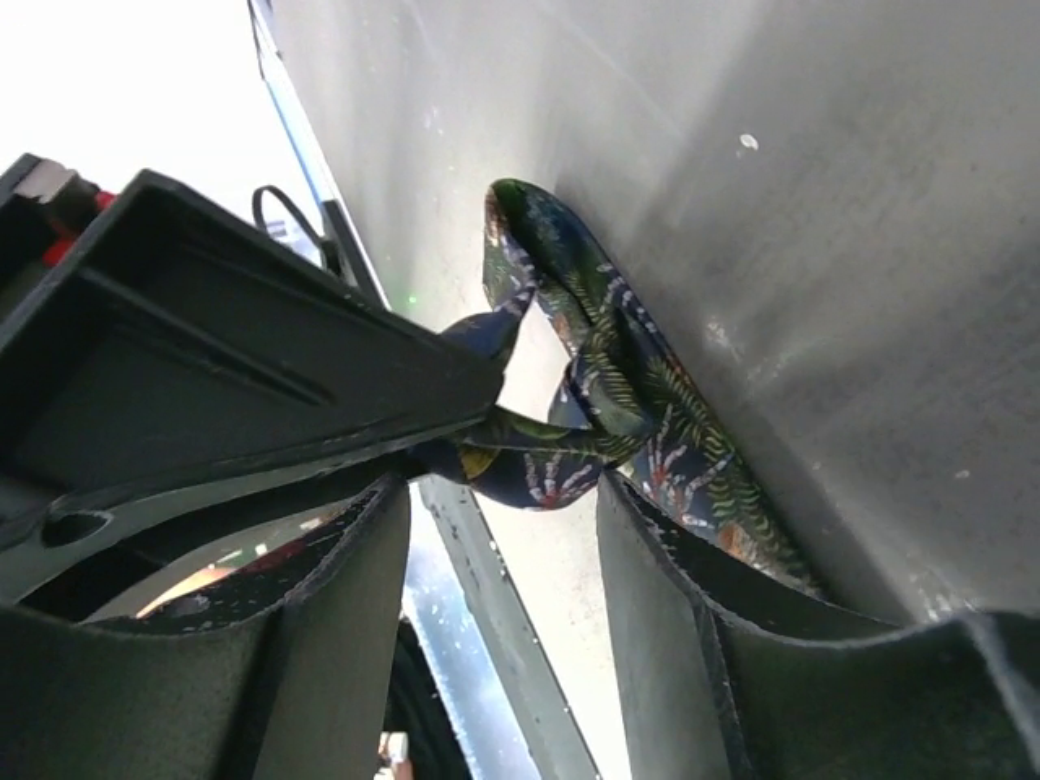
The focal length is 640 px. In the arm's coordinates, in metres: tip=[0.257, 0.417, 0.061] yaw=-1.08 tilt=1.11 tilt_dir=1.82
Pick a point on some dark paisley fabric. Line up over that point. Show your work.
Dark paisley fabric: at (629, 413)
Going straight down, the gripper lands at: (503, 481)
Error right in the image: about 0.005 m
Error up in the image: about 0.013 m
Image right, in the arm's axes = (cos(yaw), sin(yaw)) = (cos(-1.08), sin(-1.08)) = (0.471, -0.882)
Image up, in the arm's axes = (-sin(yaw), cos(yaw)) = (0.882, 0.471)
Move = error right * image right + error up * image up = 0.005 * (0.471, -0.882) + 0.013 * (0.882, 0.471) = (0.014, 0.002) m
Target = tip + move = (0.257, 0.417) + (0.014, 0.002) = (0.271, 0.419) m
Distance to move = sqrt(0.014^2 + 0.002^2) = 0.014 m
Already lined up (within 0.02 m)? 0.014 < 0.02, so yes
